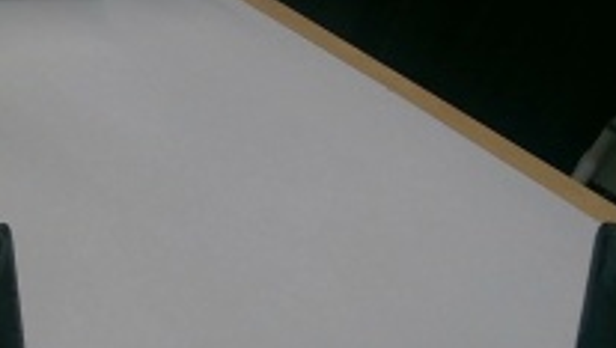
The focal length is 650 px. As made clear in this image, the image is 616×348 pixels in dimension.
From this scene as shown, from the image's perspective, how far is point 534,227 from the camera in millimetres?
402

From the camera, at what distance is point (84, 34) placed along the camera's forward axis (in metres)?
0.406

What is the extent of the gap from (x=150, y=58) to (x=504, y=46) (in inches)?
66.26

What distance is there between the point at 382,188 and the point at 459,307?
9.1cm

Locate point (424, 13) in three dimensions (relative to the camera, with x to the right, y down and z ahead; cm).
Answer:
(28.3, -39.9, 167.4)

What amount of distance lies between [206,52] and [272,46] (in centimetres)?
6.7

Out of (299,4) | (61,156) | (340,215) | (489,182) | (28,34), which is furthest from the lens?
(299,4)

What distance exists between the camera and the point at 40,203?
260 millimetres

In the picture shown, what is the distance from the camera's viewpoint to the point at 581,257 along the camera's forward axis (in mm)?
392

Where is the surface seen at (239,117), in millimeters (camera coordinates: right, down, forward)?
(-42, -33, 386)

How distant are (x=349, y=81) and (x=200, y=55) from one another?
0.117 metres

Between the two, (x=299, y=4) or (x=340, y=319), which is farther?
(x=299, y=4)

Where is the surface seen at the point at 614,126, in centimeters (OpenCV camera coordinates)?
(73.8, -11.3, 166.0)

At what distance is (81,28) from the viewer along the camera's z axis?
16.13 inches

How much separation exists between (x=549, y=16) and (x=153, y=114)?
5.712 ft

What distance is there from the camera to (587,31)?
6.093 feet

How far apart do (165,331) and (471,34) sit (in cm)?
175.0

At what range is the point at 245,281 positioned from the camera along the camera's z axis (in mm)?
268

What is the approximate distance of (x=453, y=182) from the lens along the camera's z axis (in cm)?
41.5

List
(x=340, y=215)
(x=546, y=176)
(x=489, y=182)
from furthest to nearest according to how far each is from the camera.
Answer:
(x=546, y=176), (x=489, y=182), (x=340, y=215)

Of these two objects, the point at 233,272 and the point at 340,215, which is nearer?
the point at 233,272

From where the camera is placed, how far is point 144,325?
227mm

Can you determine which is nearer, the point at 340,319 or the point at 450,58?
the point at 340,319
